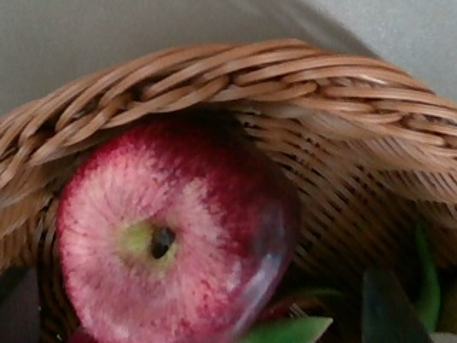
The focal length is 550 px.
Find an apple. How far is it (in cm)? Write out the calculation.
Location: (178, 219)
Edge pixels: (88, 331), (254, 146)
Size in pixels = √((254 - 88)² + (331 - 146)²) = 249 px
True size ≈ 7.2 cm
Distance from the camera = focal length · true size / size in pixels = 550 · 7.2 / 249 = 15.9 cm
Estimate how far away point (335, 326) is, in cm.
26.1
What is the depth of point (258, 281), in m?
0.154
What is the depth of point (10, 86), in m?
0.220
